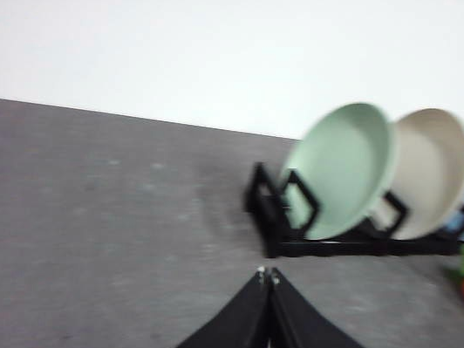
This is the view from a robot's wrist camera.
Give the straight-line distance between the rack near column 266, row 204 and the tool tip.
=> approx 15.7 inches
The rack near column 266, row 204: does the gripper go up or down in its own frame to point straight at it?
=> down
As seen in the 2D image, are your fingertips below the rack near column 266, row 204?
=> yes
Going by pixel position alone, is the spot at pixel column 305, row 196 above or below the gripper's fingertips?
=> above
